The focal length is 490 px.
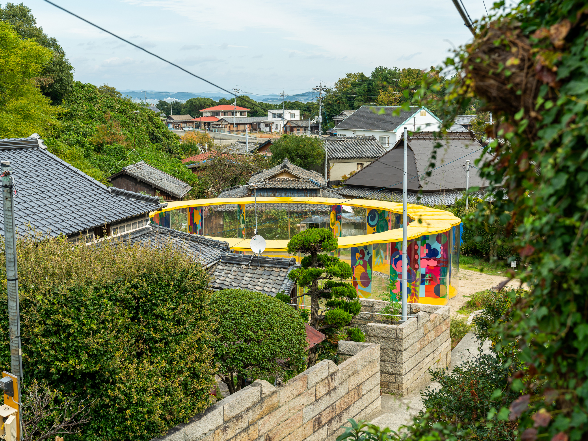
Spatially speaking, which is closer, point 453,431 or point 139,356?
point 453,431

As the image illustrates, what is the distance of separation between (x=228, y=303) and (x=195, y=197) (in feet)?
91.2

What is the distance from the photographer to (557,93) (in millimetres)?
2032

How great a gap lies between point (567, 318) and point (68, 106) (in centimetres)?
4166

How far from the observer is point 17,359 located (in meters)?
5.26

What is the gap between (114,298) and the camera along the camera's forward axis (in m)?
5.98

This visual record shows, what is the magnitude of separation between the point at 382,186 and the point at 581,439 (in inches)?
1020

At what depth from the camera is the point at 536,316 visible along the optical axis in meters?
1.99

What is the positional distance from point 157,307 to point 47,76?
3523cm

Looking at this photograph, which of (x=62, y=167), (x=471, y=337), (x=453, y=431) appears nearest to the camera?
(x=453, y=431)

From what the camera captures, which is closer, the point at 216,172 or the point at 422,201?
the point at 422,201

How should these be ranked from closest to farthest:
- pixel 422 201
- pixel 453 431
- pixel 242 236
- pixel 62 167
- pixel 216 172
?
pixel 453 431, pixel 62 167, pixel 242 236, pixel 422 201, pixel 216 172

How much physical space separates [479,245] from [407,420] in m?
21.6

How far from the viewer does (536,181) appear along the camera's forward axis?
2.22 m

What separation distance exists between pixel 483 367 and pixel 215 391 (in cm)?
411

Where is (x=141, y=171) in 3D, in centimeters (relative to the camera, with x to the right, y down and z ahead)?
(-970, -314, 3071)

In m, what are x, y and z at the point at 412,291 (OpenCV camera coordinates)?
(4.21, 2.55, 17.39)

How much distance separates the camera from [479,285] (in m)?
20.5

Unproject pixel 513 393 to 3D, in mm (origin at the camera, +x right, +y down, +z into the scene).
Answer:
(2752, 2165, 6136)

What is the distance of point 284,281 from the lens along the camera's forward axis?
36.7ft

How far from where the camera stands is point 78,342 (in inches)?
217

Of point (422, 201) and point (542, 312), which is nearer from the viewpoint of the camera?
point (542, 312)

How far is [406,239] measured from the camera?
495 inches
